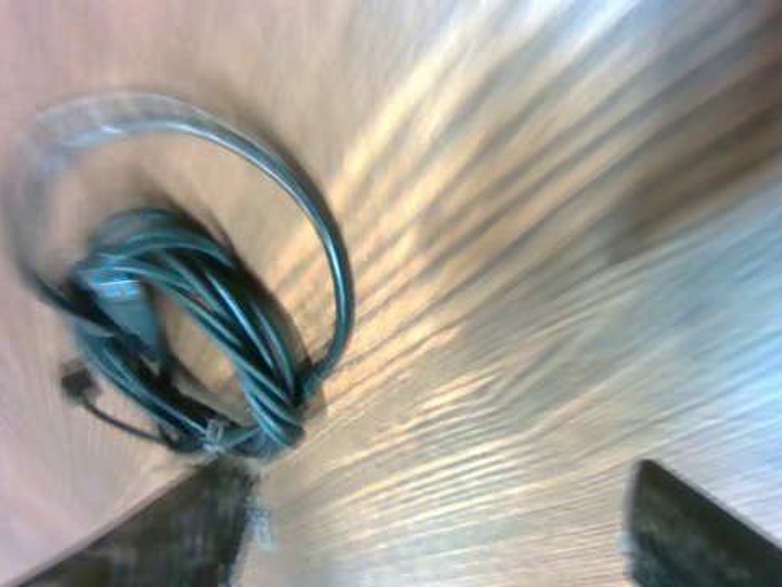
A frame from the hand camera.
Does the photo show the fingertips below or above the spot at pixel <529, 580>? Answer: above
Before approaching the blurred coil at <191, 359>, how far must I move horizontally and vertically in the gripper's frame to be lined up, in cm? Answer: left by 11, down by 5
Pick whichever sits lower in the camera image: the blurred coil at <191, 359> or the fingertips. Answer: the fingertips
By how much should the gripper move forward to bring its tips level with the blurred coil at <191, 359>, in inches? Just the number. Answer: 5
